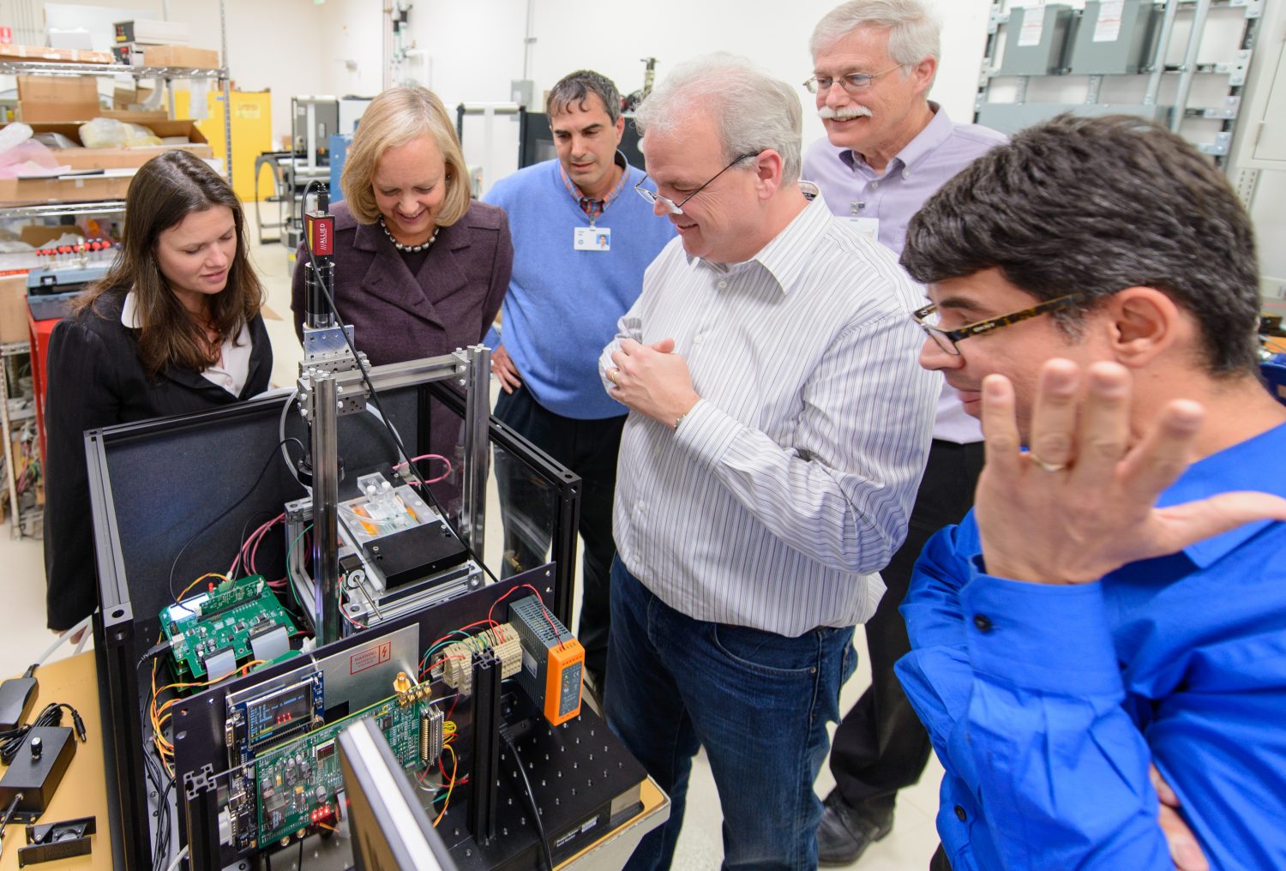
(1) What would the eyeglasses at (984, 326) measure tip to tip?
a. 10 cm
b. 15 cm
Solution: b.
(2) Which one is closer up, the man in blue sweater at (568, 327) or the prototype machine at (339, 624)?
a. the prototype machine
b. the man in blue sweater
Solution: a.
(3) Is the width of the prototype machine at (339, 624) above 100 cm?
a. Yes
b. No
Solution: b.
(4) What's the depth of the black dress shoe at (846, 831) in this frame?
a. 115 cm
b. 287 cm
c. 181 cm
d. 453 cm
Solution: c.
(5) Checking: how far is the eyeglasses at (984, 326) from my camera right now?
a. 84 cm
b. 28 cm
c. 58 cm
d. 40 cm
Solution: a.
